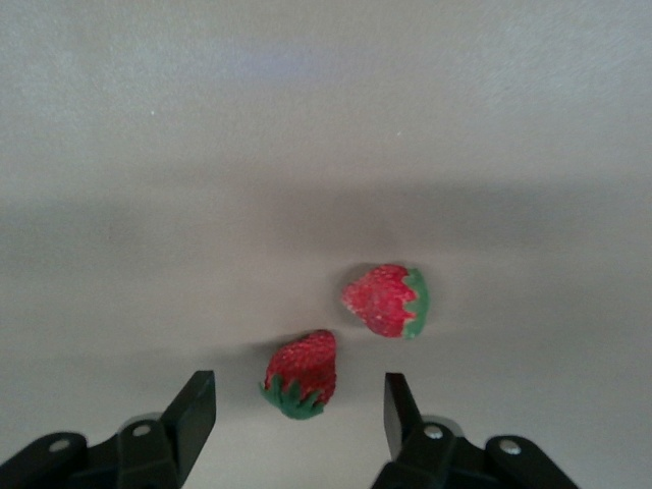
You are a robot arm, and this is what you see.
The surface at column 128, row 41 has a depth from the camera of 15cm.
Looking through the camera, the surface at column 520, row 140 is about 16cm away.
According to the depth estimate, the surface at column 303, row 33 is 15cm from the camera.
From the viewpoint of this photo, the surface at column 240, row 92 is 15cm away.
